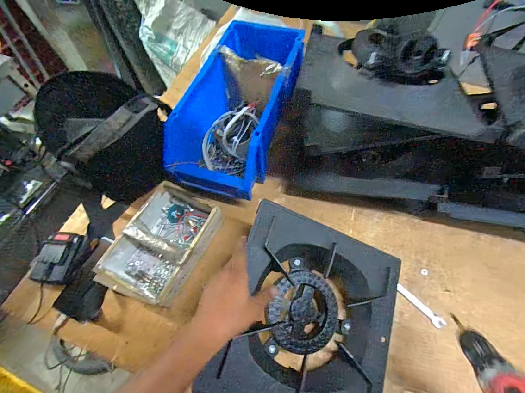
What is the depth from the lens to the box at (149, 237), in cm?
54.3
